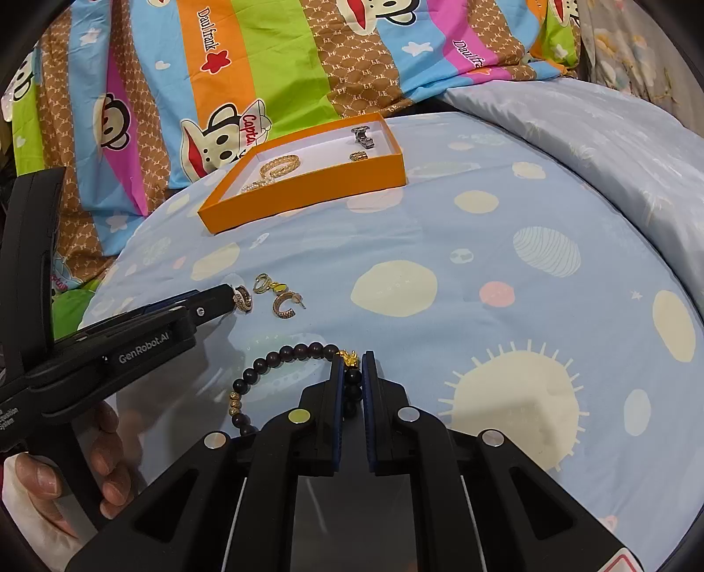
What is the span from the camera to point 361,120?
1.139 feet

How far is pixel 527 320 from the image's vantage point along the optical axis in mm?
118

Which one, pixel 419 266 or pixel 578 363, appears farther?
pixel 419 266

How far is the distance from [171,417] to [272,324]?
9.4 centimetres

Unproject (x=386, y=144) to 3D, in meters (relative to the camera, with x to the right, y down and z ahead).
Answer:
(0.042, -0.192, 0.304)

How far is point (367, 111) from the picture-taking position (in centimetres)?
44.0

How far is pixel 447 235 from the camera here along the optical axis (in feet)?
0.560

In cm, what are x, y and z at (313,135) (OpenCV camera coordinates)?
(-6.3, -24.6, 36.3)

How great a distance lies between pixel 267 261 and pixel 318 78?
45.4 centimetres

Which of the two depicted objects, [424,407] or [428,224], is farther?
[428,224]

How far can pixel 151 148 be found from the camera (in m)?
0.466

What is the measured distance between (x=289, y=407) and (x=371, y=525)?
0.068m

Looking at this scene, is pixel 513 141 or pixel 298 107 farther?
pixel 298 107

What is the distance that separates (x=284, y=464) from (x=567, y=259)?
7.16 inches

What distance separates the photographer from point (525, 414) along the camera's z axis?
0.092 m

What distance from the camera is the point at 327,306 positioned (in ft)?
0.515

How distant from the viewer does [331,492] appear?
0.304 ft
